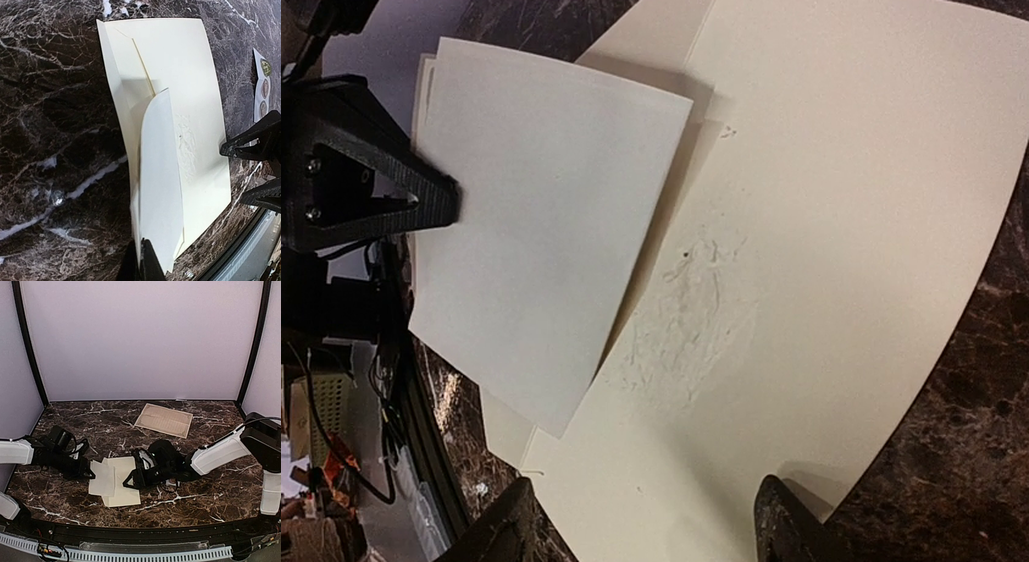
The picture puts the envelope at (851, 212) at a depth of 9.1 cm.
The distance between the lens and the point at (385, 85) is 40.7 cm.
The distance between the lens and the letter at (540, 223) is 13.8 cm.
